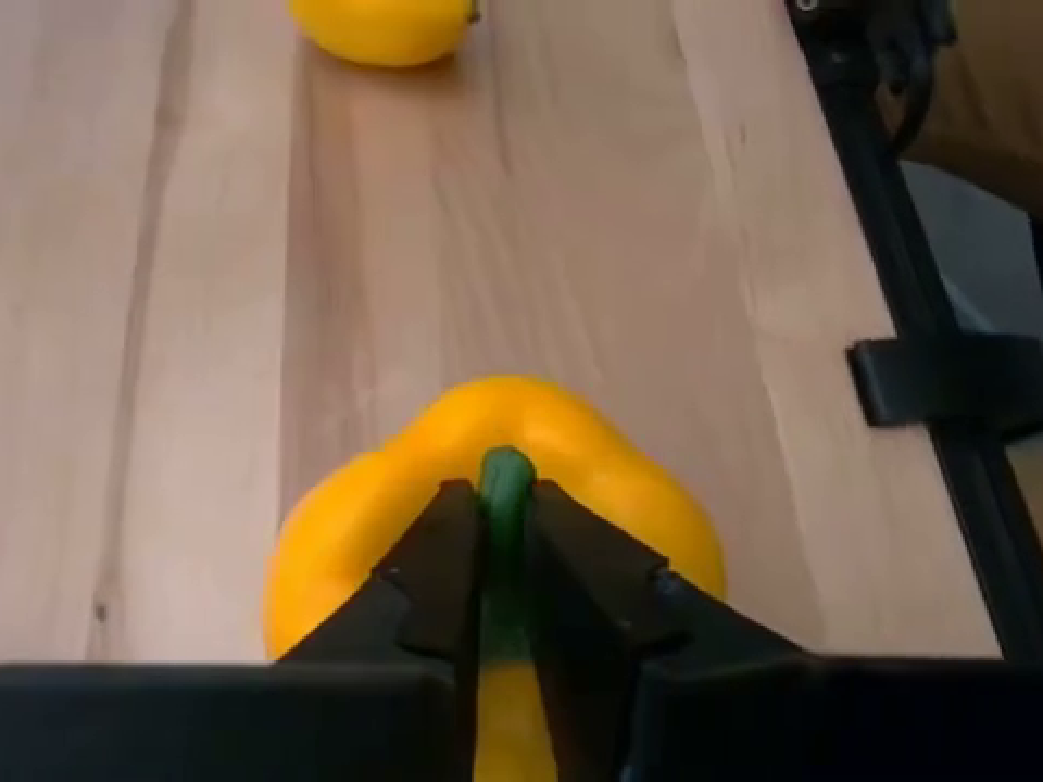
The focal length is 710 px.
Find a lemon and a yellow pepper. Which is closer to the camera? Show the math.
Lemon: pixel (407, 40), depth ~ 22.7 cm
Yellow pepper: pixel (348, 520), depth ~ 11.0 cm
Compare the depths: 11.0 < 22.7
Closer to the camera: yellow pepper
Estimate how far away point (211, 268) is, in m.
0.221
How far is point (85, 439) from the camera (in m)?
0.199
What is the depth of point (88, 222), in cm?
22.7
